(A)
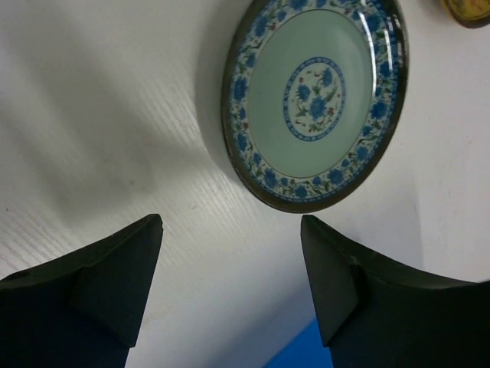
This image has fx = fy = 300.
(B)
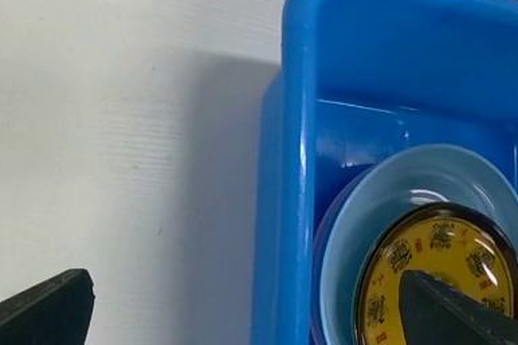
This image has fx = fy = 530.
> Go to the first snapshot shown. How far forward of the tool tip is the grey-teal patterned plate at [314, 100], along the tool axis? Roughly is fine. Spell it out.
Nine centimetres
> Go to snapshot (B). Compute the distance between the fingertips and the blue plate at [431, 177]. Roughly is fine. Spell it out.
Twenty-seven centimetres
